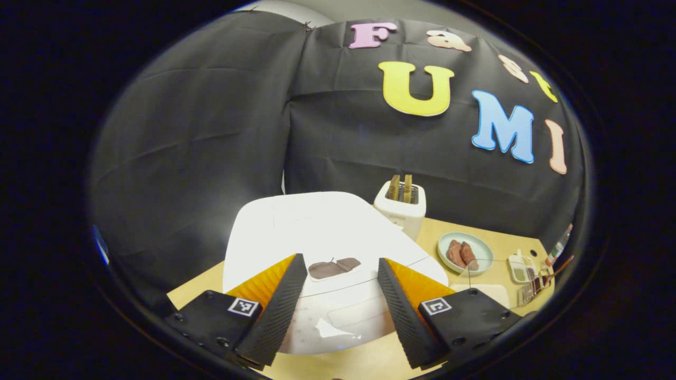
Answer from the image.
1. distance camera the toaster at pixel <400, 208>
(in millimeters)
Approx. 385 mm
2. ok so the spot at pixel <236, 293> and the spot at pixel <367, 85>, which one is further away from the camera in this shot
The spot at pixel <367, 85>
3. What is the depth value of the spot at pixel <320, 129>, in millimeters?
Approx. 808 mm
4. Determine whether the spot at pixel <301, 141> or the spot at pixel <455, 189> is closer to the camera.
The spot at pixel <455, 189>
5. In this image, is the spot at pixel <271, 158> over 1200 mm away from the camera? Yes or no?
No
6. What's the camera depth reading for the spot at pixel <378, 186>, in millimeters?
Approx. 772 mm
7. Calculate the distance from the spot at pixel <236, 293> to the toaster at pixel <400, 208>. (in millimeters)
Approx. 377 mm
